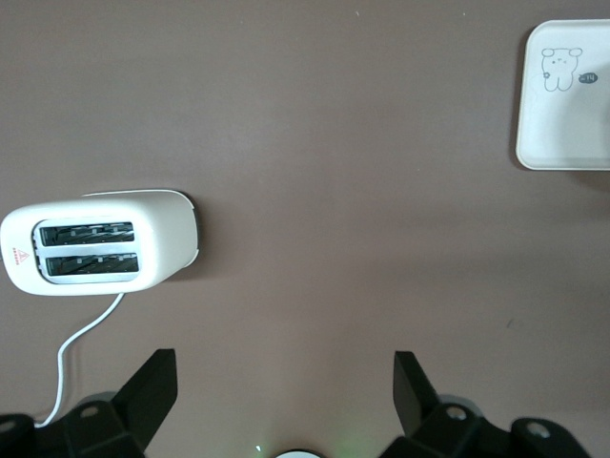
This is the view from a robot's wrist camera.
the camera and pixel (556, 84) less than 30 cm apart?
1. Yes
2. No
2

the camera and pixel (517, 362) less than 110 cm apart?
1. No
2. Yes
2

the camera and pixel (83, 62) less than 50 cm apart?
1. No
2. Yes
1

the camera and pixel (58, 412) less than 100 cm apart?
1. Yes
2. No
1

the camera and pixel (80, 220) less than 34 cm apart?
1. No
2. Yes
1

